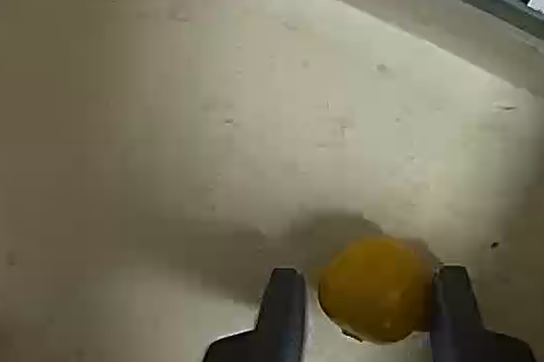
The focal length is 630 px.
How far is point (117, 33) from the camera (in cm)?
16.6
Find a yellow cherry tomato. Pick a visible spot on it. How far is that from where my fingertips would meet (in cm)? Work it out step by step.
Where the fingertips would meet: pixel (369, 303), depth ≈ 12.9 cm
Yellow cherry tomato: pixel (377, 283), depth ≈ 11.6 cm
Forward = object depth - fingertip depth = 11.6 - 12.9 = -1.3 cm
Right of the fingertips ≈ 0.1 cm
Down from the fingertips ≈ -0.8 cm
Straight-line distance = √(forward² + right² + down²) = √((-1.3)² + 0.1² + (-0.8)²) = 1.5 cm
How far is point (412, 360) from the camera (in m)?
0.13
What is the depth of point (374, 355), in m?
0.13
